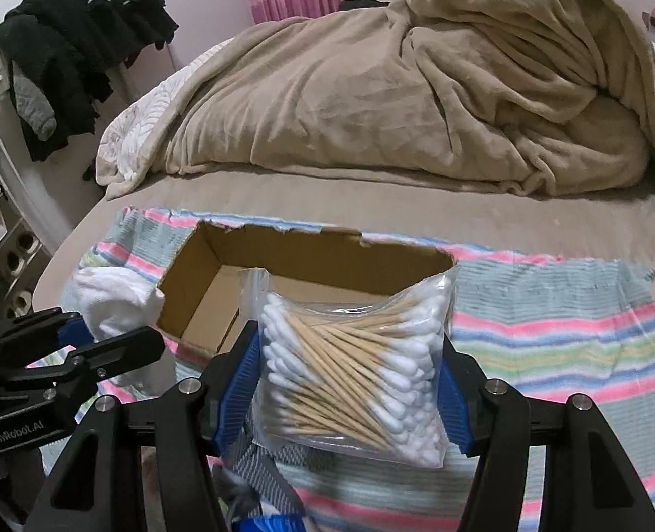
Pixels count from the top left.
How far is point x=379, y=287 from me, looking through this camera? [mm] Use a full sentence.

Point x=379, y=287 lies at roughly 274 mm from the camera.

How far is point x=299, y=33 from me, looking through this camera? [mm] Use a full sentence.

Point x=299, y=33 lies at roughly 539 mm from the camera.

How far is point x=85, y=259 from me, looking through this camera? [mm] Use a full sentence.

Point x=85, y=259 lies at roughly 387 mm from the camera.

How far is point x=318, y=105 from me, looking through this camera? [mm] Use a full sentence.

Point x=318, y=105 lies at roughly 415 mm from the camera.

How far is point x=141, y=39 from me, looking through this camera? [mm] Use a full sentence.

Point x=141, y=39 lies at roughly 1100 mm from the camera.

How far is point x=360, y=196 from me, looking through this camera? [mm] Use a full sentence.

Point x=360, y=196 lies at roughly 436 mm from the camera.

